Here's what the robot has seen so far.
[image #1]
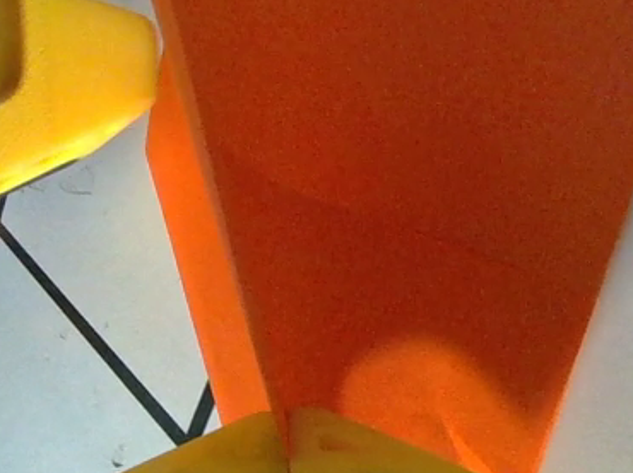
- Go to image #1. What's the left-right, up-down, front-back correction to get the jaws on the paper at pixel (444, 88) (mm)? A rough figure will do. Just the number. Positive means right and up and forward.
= (23, 43, 26)
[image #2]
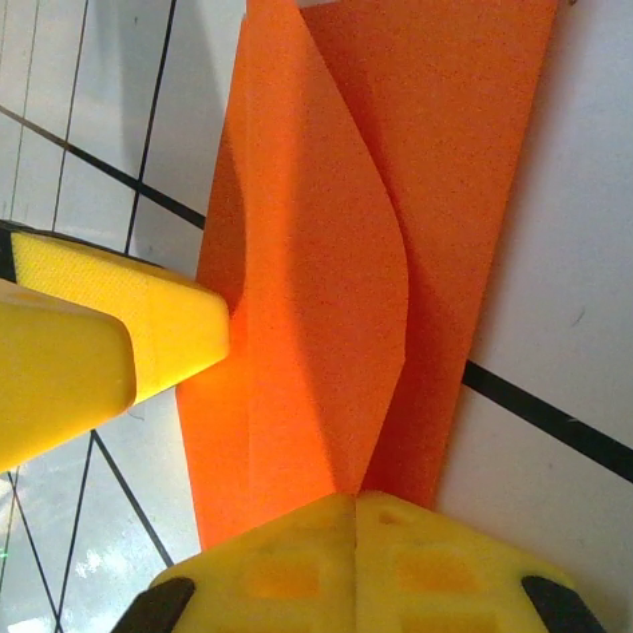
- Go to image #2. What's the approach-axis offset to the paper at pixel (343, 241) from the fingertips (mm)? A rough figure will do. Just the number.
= 31
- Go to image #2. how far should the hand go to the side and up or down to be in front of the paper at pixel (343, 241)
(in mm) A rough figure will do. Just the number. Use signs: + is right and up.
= (-2, 41)
